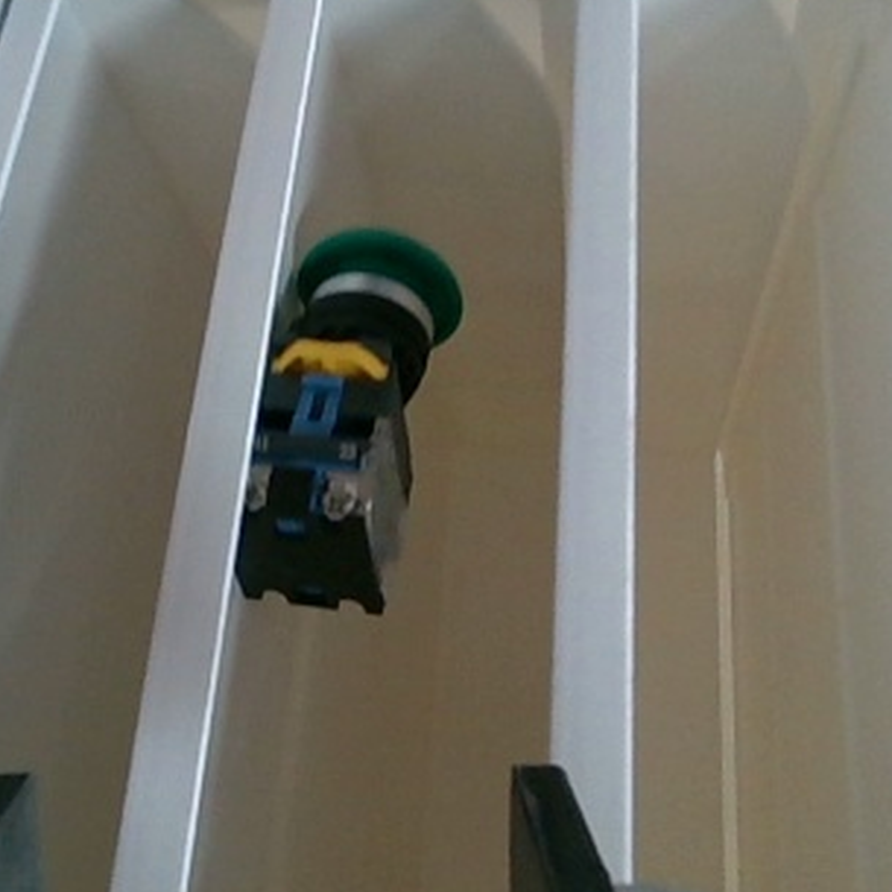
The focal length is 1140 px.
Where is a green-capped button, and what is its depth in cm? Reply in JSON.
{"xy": [343, 407], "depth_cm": 21.7}
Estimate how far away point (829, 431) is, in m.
0.30
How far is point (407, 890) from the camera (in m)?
0.46
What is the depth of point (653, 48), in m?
0.27
